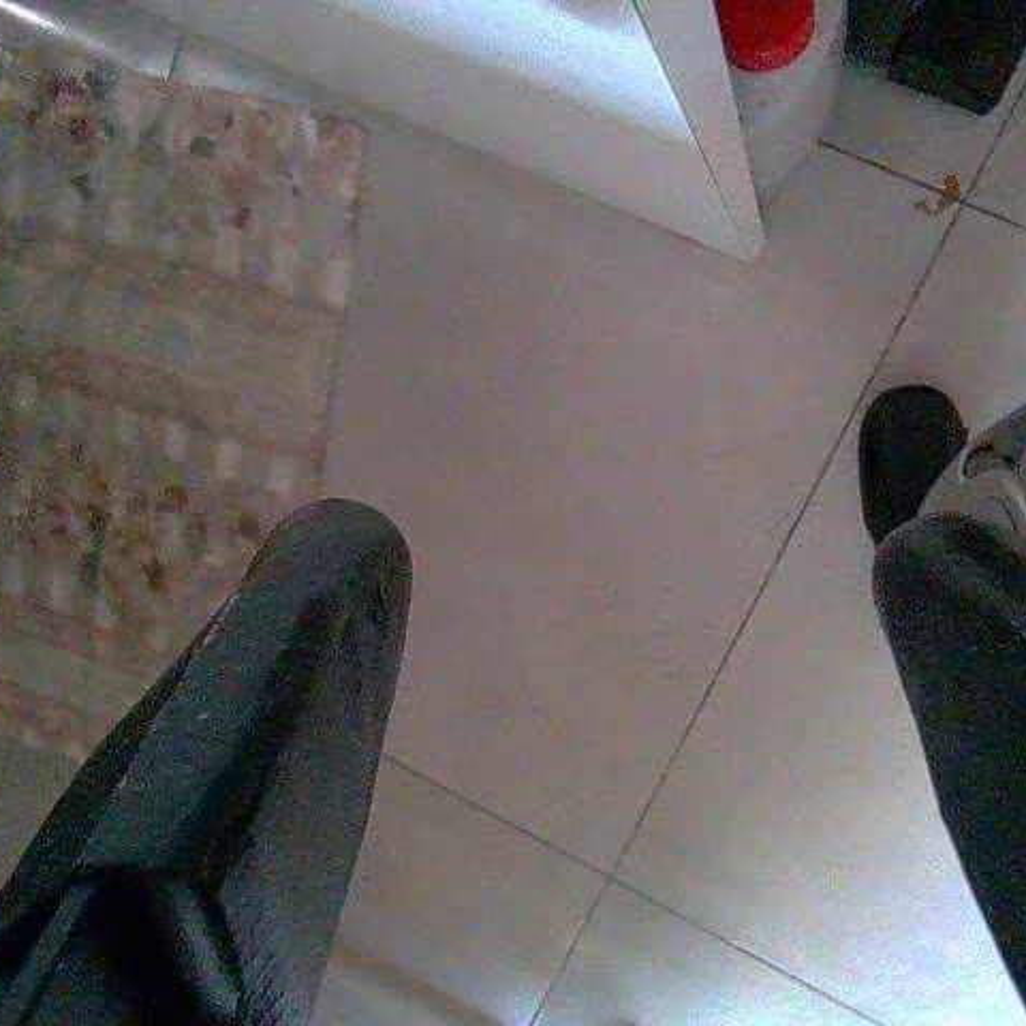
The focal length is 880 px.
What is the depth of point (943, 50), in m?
0.527
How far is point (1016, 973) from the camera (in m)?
0.077
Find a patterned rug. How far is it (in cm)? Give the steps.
Position in the image: (140, 272)
Edges: (68, 752), (162, 81)
Size in pixels = √((162 − 68)² + (752 − 81)²) = 678 px
Real size ≈ 59.6 cm
Distance = focal length × real size ÷ size in pixels = 880 × 59.6 ÷ 678 = 77.4 cm
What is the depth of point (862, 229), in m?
0.580
